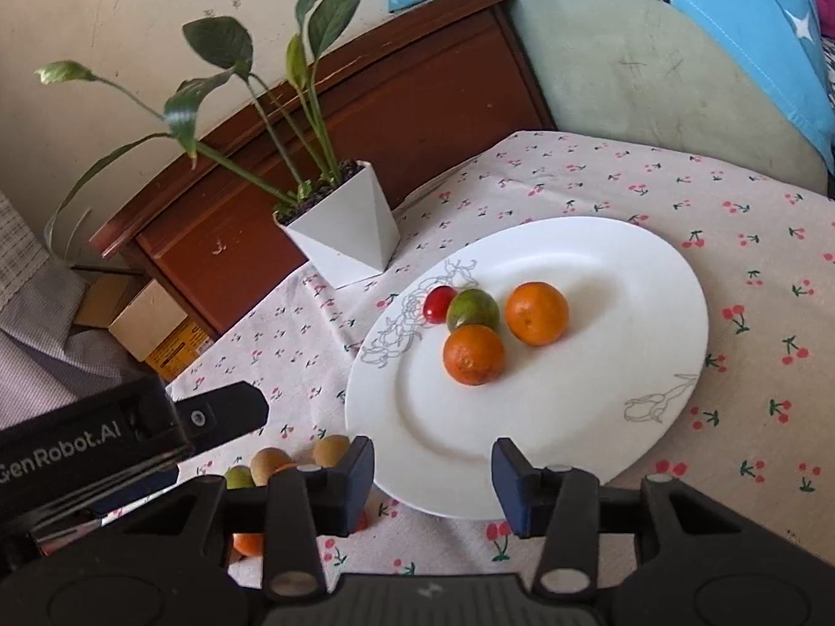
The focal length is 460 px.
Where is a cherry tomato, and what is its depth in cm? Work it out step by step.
Position in the image: (438, 303)
Opposite edges: (429, 322), (445, 285)
Size in the image = √((445 - 429)² + (322 - 285)²) = 40 px
Physical size ≈ 2.5 cm
Distance = focal length × physical size / size in the image = 460 × 2.5 / 40 = 28.8 cm
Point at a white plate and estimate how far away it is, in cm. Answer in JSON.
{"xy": [621, 419], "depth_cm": 18.0}
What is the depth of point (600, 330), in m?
0.23
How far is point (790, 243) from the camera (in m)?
0.20
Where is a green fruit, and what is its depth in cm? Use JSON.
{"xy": [472, 309], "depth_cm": 24.9}
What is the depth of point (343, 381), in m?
0.31
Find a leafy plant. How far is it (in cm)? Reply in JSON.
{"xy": [219, 42], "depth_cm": 32.5}
